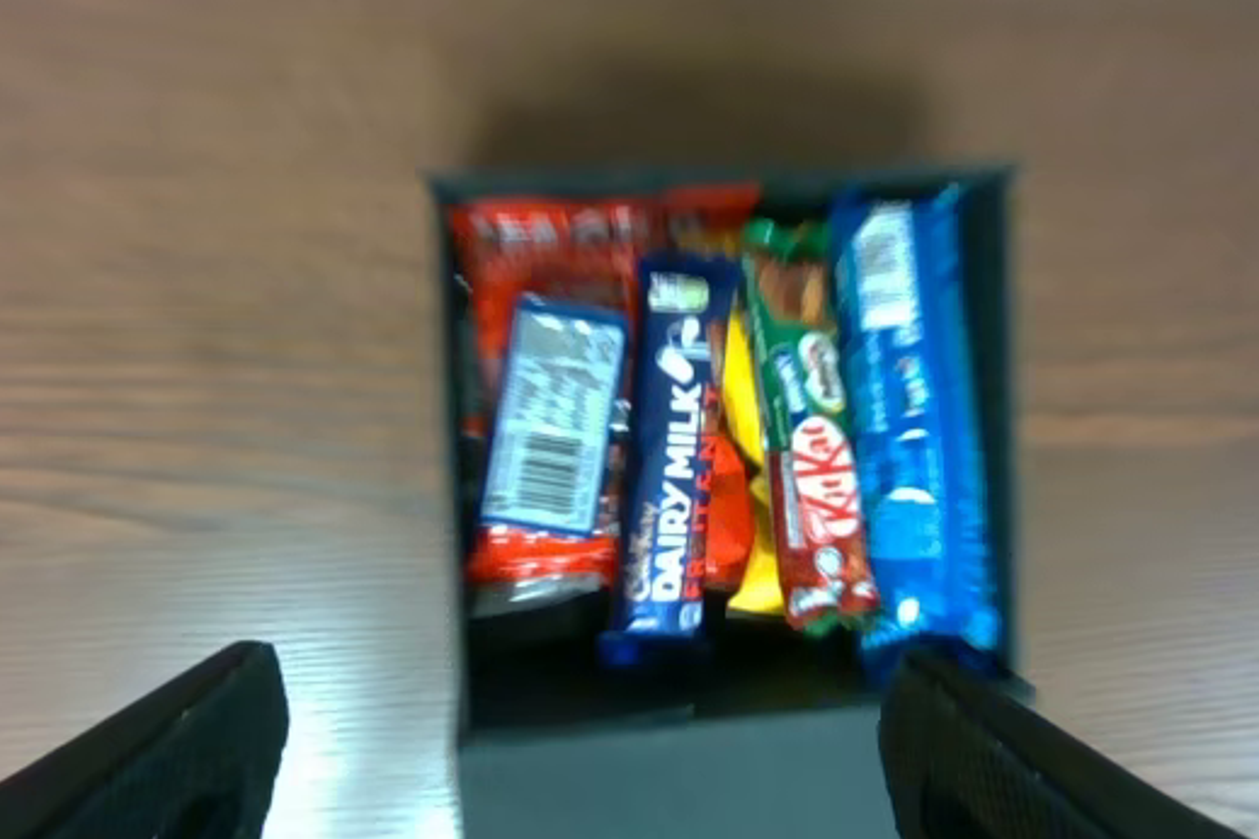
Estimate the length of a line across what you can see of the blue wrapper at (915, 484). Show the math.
Physical span ≈ 15.0 cm
Endpoints: (890, 203), (930, 637)
Apparent span = √((930 − 890)² + (637 − 203)²) = 436 px
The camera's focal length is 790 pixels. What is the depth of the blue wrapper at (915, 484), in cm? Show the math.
Depth = focal length × physical span ÷ apparent span = 790 × 15.0 ÷ 436 = 27.2 cm
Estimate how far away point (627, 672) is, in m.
0.28
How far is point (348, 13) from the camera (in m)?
0.31
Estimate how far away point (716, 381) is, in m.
0.27
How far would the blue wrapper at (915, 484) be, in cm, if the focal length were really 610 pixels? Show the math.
Depth = focal length × physical span ÷ apparent span = 610 × 15.0 ÷ 436 = 21.0 cm
